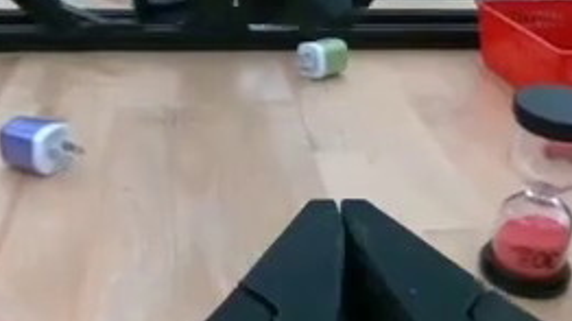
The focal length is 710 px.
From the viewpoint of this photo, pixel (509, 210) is 37 cm away.
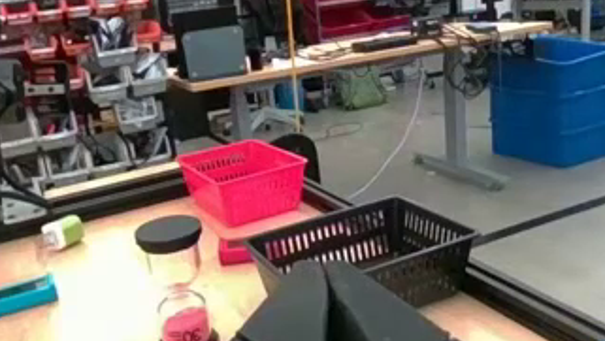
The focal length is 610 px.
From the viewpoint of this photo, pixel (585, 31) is 494 cm away.
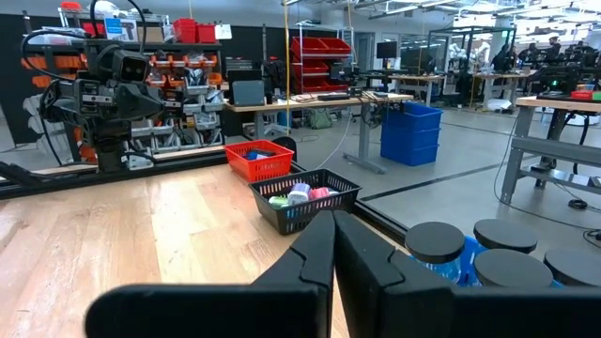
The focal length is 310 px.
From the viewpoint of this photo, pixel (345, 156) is 324 cm away.
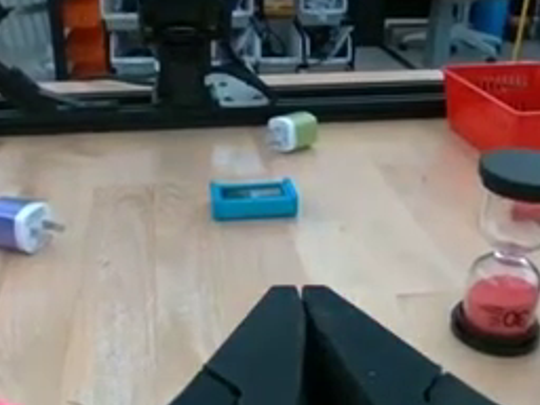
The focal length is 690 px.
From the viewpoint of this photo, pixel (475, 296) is 36 cm away.
